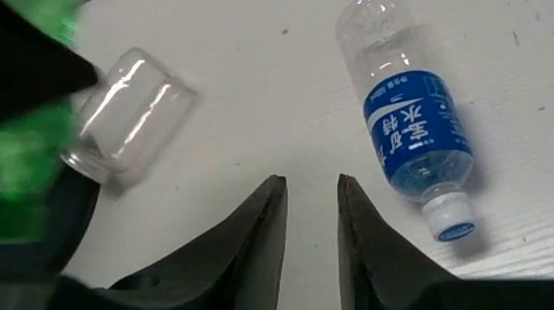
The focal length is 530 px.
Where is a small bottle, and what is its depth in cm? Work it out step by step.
Position in the image: (423, 151)
Edges: (370, 131), (452, 100)
Apparent size = √((452 - 370)² + (131 - 100)²) = 88 px
Physical size ≈ 6.0 cm
Distance = focal length × physical size / apparent size = 530 × 6.0 / 88 = 36.1 cm
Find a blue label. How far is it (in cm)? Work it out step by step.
Position in the image: (408, 111)
Edges: (370, 134), (454, 107)
Apparent size = √((454 - 370)² + (134 - 107)²) = 88 px
Physical size ≈ 6.0 cm
Distance = focal length × physical size / apparent size = 530 × 6.0 / 88 = 36.1 cm
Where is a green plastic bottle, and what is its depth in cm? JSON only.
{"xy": [10, 161], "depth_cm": 25.6}
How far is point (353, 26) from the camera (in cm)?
45.4
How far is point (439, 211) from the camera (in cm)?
32.9
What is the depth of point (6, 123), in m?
0.237
